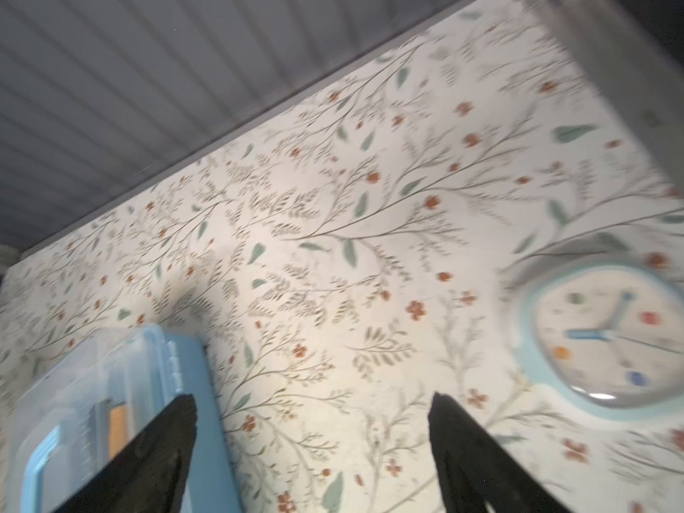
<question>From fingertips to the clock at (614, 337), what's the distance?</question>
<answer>22.2 centimetres</answer>
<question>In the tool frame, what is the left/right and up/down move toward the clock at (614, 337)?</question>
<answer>right: 19.9 centimetres, down: 5.2 centimetres</answer>
